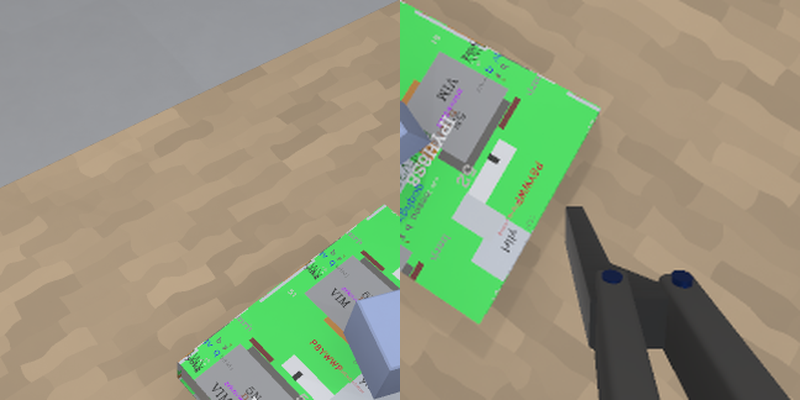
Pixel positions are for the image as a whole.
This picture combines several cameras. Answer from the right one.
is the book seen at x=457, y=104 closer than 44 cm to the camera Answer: yes
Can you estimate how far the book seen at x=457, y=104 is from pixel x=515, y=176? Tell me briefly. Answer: Approximately 5.9 cm.
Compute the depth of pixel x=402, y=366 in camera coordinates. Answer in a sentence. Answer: It's roughly 31.4 cm from the lens.
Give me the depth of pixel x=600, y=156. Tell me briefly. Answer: About 32.2 cm from the camera.
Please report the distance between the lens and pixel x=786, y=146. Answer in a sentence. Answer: It's 33.2 cm away.
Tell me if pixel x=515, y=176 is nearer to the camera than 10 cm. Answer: no
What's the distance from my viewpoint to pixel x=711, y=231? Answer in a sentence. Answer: Pixel x=711, y=231 sits about 32.8 cm away.
